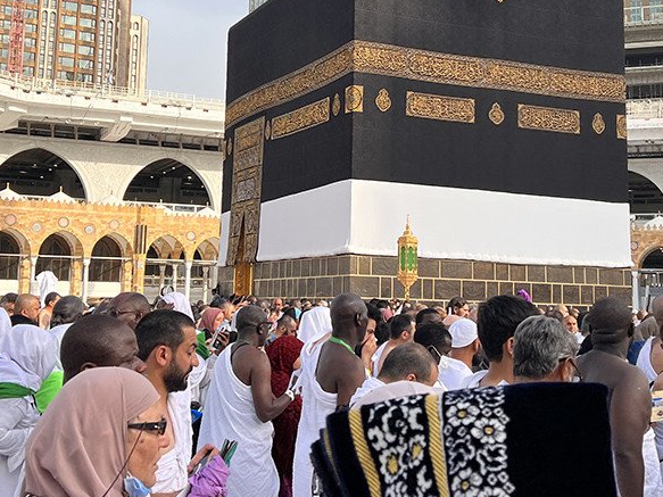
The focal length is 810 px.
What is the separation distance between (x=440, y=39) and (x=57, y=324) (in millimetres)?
12809

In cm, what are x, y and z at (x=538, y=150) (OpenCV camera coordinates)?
(405, -191, 1576)

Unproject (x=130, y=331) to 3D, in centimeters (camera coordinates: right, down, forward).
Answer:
(-55, 23, 223)

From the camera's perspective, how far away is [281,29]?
57.5 ft

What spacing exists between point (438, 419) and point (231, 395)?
7.75ft

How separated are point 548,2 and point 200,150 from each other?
16.5 meters

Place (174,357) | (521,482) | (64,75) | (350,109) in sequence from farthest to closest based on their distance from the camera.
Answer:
(64,75) → (350,109) → (174,357) → (521,482)

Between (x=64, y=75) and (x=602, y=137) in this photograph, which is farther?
(x=64, y=75)

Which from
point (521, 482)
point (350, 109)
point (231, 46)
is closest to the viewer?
point (521, 482)

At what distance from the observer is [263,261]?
1689cm

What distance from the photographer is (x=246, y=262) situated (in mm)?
17611

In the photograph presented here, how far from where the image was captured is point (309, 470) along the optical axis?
2.87 m

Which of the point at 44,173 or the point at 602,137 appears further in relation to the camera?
the point at 44,173

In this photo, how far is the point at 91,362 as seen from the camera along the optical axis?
84.3 inches

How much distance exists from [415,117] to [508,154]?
201cm

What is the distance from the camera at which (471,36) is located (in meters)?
15.6

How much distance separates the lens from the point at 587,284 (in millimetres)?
15532

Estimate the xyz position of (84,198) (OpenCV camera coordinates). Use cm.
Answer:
(-894, -182, 2993)

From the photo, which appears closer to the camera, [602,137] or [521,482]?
[521,482]

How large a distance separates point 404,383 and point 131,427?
64 cm

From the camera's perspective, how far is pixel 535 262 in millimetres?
15363

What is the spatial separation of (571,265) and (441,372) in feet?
41.6

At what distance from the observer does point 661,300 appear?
12.0ft
